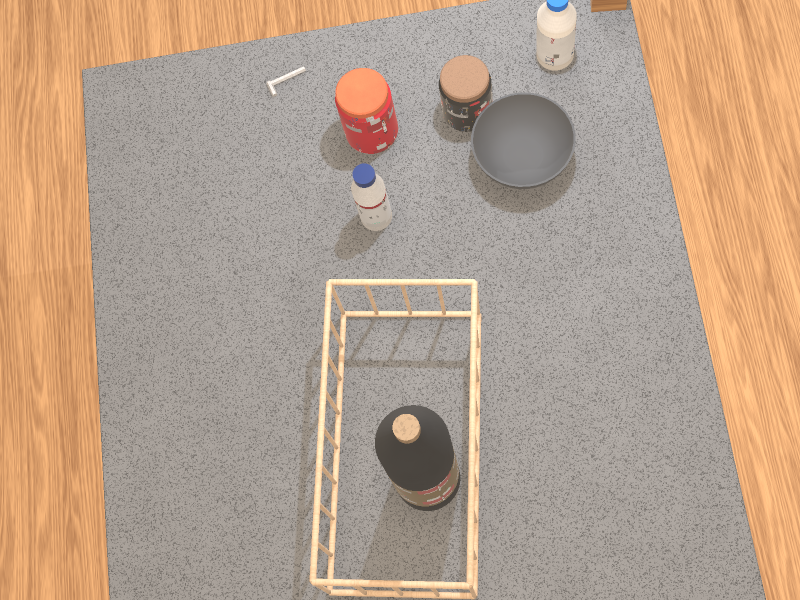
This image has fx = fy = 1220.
Input: Estimate how far the bottle at (556,34) lies from the bowl at (523,140) in the physical scene.
A. 42 cm B. 26 cm C. 10 cm D. 16 cm
Output: D
Input: In this picture, how far from the camera is the bottle at (556,34)?
A. 172 cm B. 255 cm
Output: A
Input: Camera-to-bowl at (523,140) range?
A. 379 cm B. 178 cm C. 84 cm
Output: B
Input: How far back from the lens is the spot at pixel (398,435)?
A. 235 cm B. 77 cm C. 134 cm D. 44 cm
Output: C
Input: the depth at the spot at pixel (445,81)?
A. 171 cm B. 277 cm C. 105 cm
Output: A
Input: Is the spot at pixel (737,292) nearer to the camera than the spot at pixel (461,214), or the other way round?
A. the spot at pixel (737,292) B. the spot at pixel (461,214)
Output: B
Input: Does the gap between the lens and the spot at pixel (363,440) exceed 300 cm?
A. No B. Yes
Output: A
